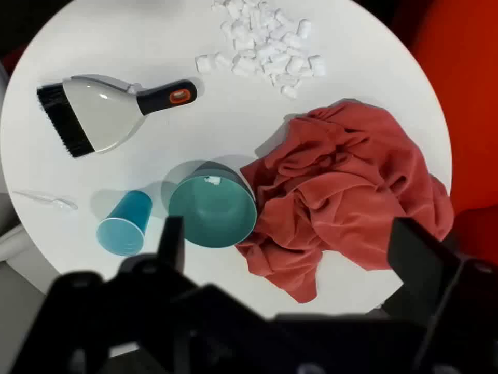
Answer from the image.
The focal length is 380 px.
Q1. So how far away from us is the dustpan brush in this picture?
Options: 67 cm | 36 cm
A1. 67 cm

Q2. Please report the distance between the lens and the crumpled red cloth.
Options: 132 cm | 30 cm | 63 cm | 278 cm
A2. 63 cm

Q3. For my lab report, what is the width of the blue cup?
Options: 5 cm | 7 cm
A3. 7 cm

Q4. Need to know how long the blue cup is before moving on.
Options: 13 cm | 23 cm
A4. 13 cm

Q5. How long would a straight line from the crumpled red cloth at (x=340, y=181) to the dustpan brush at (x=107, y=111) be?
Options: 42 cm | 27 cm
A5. 42 cm

